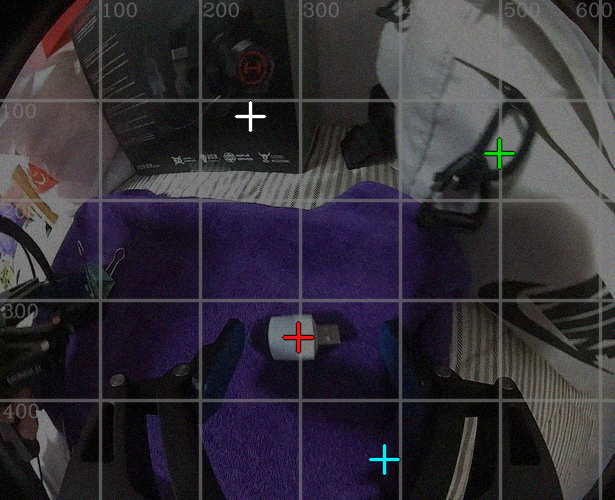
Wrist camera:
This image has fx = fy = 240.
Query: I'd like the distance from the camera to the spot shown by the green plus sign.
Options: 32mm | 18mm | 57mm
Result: 57mm
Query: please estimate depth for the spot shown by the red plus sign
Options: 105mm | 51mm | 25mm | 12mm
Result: 105mm
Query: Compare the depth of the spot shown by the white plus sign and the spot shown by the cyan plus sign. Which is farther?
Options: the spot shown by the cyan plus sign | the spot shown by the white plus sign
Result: the spot shown by the white plus sign
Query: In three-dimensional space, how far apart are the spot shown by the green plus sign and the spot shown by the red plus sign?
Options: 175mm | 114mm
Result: 114mm
